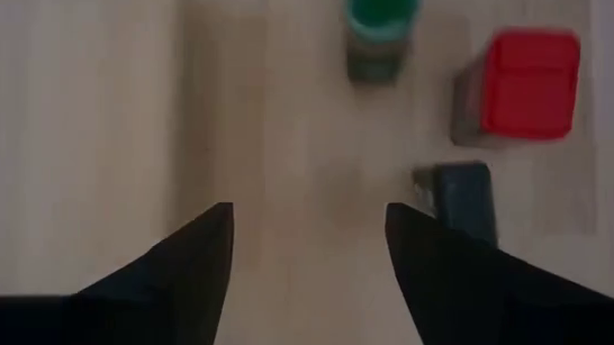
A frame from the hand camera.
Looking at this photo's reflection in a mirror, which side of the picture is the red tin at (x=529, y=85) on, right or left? Left.
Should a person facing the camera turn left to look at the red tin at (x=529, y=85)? Yes.
